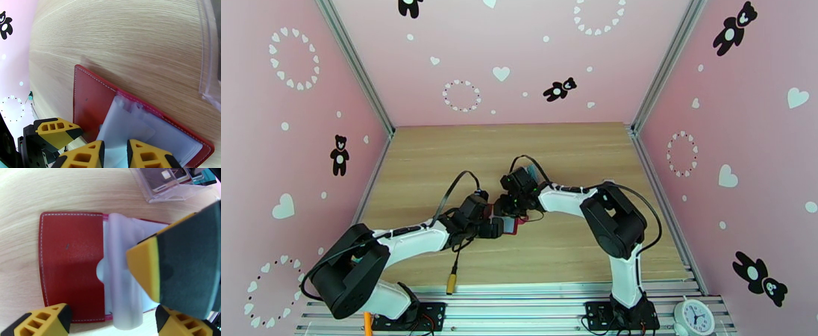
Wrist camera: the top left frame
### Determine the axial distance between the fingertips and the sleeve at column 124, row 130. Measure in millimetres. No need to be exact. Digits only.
11

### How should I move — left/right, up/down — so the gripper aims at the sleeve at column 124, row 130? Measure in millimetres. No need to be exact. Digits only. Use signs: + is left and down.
-7, -7

